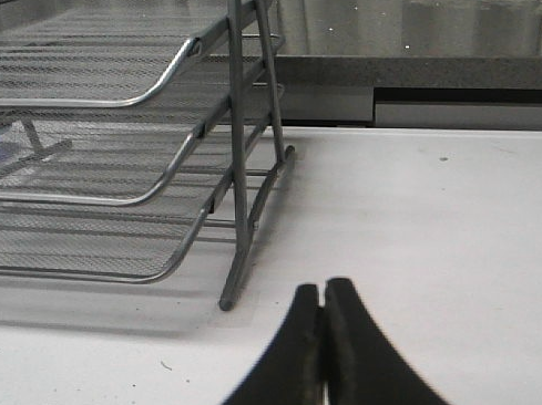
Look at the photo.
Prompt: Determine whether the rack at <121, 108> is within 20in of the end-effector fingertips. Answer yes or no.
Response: Yes.

